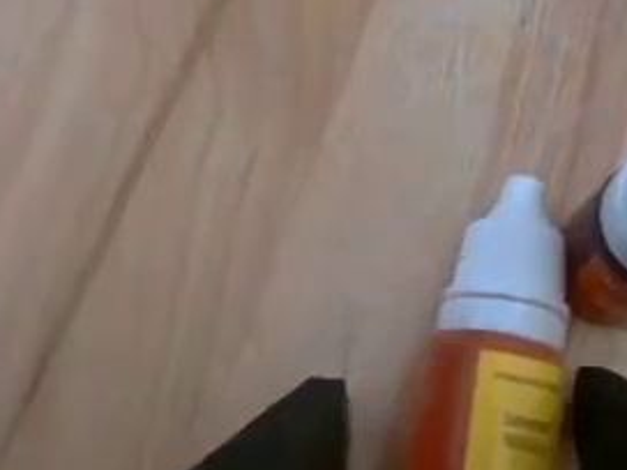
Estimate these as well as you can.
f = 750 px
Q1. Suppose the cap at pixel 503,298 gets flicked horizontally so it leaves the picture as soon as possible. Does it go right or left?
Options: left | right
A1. right

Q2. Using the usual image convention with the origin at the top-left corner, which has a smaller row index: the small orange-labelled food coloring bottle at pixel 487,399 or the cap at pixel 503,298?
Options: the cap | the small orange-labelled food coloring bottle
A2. the cap

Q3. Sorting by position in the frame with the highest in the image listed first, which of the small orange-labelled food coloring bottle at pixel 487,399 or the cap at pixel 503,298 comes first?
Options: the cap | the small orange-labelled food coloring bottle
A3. the cap

